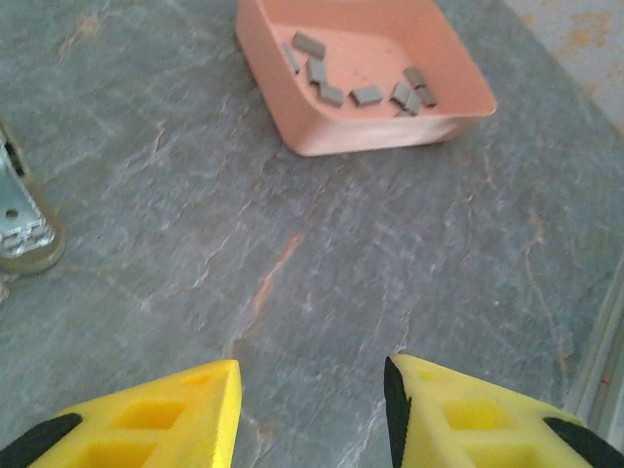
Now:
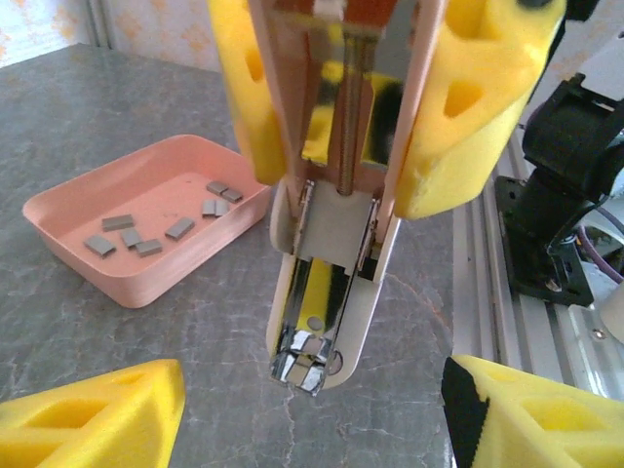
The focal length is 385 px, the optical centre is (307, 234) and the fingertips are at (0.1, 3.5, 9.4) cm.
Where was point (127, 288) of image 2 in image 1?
[312, 126]
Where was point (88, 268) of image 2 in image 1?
[283, 74]
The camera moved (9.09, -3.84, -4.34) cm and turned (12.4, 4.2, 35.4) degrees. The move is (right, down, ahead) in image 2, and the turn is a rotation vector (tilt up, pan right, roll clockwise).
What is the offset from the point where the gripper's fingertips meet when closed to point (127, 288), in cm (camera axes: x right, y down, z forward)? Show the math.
Match in image 1: (312, 126)
Lens distortion: small
Corrected for the turn = (312, 126) rotated by (-12.4, -4.2, -35.4) degrees = (248, 231)
Shift in x = 248 - 127 = 121 px
Pixels from centre = 248 - 307 = -59 px
Depth = (focal length * move right - pixels from centre * move ahead) / shift = (385 * 9.09 - (-59) * (-4.34)) / 121 = (3499.65 - 256.06) / 121 = 3243.59 / 121 = 26.8 cm
Right of the camera = (x - centre x) * depth / focal length = (127 - 307) * 26.8 / 385 = -12.5 cm
Down from the camera = (y - centre y) * depth / focal length = (288 - 234) * 26.8 / 385 = 3.8 cm
Offset = (right, down, depth) - fingertips = (-12.5, 3.8, 26.8) - (0.1, 3.5, 9.4) = (-12.6, 0.3, 17.4) cm
If I closed now, would that point be between the fingertips? no
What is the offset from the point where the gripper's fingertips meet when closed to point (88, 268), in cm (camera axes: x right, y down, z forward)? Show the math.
Match in image 1: (283, 74)
Lens distortion: small
Corrected for the turn = (283, 74) rotated by (-12.4, -4.2, -35.4) degrees = (197, 208)
Shift in x = 197 - 88 = 109 px
Pixels from centre = 197 - 307 = -110 px
Depth = (focal length * move right - pixels from centre * move ahead) / shift = (385 * 9.09 - (-110) * (-4.34)) / 109 = (3499.65 - 477.4) / 109 = 3022.25 / 109 = 27.7 cm
Right of the camera: about -15.9 cm
Down from the camera: about 2.5 cm
Offset = (right, down, depth) - fingertips = (-15.9, 2.5, 27.7) - (0.1, 3.5, 9.4) = (-16.0, -1.0, 18.3) cm
If I closed now, would that point be between the fingertips? no
